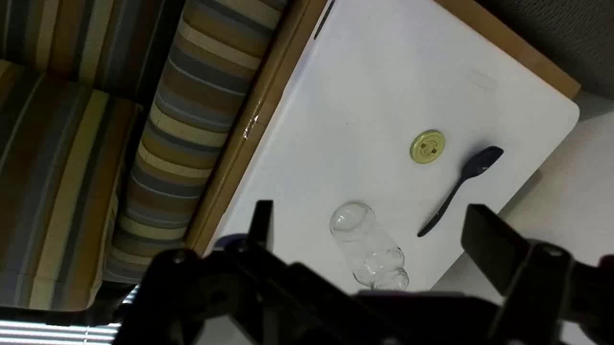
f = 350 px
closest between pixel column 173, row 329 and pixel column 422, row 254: Pixel column 173, row 329
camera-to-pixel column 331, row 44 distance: 19.5 inches
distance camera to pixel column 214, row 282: 4.4 inches
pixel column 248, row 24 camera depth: 19.2 inches
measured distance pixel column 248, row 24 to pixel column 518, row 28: 19.9 inches
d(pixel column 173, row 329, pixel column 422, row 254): 32.5 inches
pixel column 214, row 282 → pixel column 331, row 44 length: 17.6 inches
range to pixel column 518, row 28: 25.8 inches
